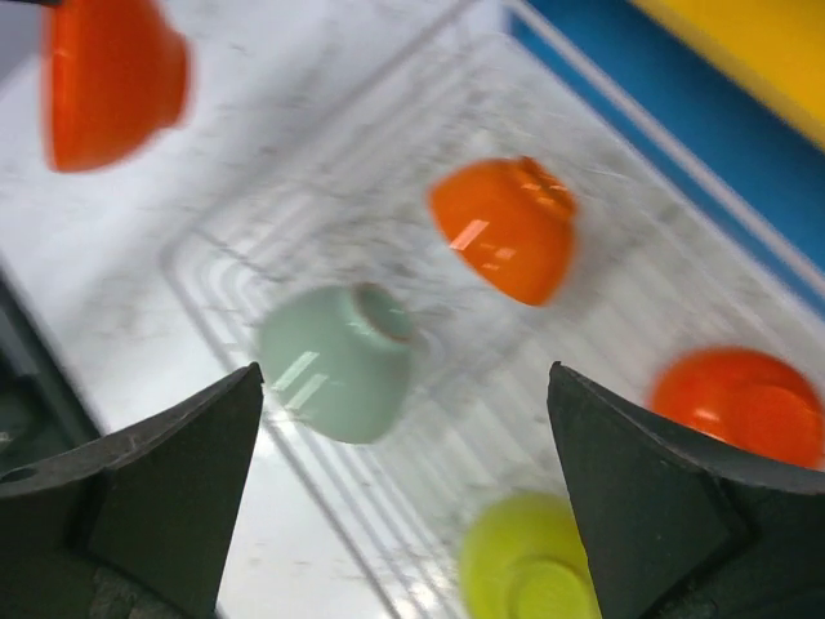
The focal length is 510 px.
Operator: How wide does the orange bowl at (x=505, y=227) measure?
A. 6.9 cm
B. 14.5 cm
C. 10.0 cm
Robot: C
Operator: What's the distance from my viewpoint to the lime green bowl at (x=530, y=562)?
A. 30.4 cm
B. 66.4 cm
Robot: A
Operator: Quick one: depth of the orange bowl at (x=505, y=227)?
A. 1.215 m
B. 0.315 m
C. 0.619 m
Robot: B
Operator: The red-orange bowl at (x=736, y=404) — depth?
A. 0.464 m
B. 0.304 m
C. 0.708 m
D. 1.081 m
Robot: B
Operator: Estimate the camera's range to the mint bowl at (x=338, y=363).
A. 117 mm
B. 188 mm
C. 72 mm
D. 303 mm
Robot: D
